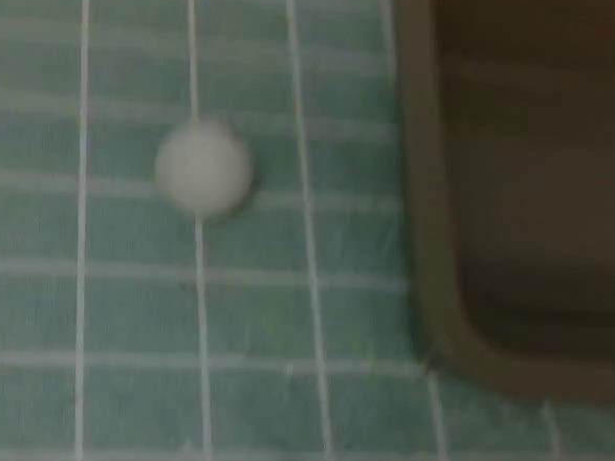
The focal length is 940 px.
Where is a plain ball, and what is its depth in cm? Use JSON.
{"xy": [203, 163], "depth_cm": 37.0}
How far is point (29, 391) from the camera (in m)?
0.350
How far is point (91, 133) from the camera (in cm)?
39.6
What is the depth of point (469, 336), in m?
0.296
